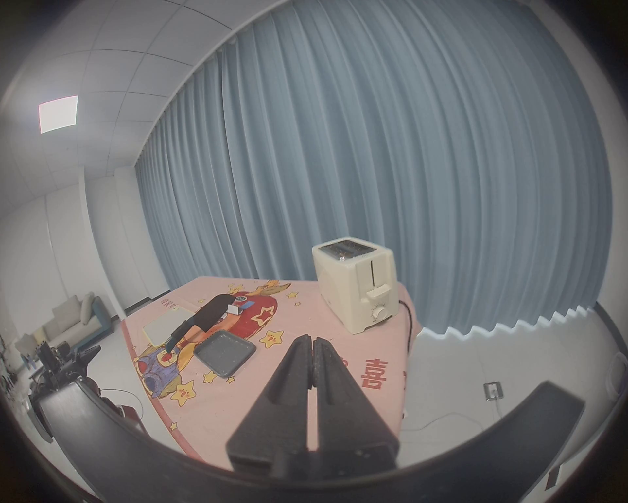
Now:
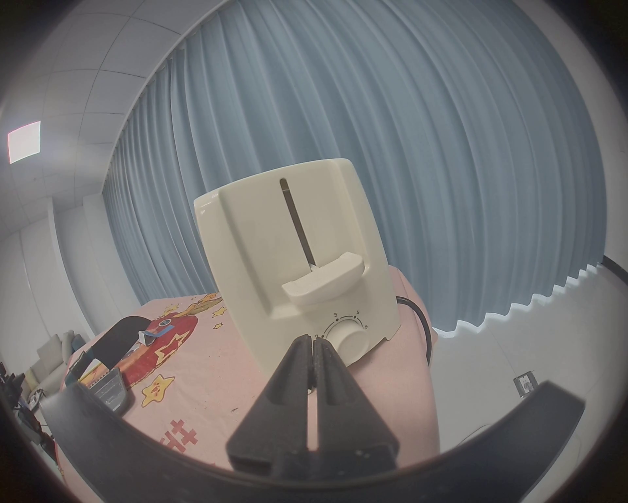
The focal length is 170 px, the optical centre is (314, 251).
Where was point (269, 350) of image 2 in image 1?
[355, 313]
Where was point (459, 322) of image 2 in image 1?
[449, 329]
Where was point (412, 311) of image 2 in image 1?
[405, 307]
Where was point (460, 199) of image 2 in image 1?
[465, 233]
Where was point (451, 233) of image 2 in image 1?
[453, 258]
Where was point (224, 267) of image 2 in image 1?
[350, 285]
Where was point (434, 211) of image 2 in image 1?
[442, 239]
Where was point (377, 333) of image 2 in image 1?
[389, 312]
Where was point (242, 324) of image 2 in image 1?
[350, 303]
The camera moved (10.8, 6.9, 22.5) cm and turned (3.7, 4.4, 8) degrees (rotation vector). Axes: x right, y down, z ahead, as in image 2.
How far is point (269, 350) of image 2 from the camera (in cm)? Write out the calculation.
In image 1: (355, 313)
Lens distortion: too large to triangulate
Estimated depth ≈ 10.3 cm
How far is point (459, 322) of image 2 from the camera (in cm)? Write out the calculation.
In image 1: (449, 329)
Lens distortion: too large to triangulate
Estimated depth ≈ 79.2 cm
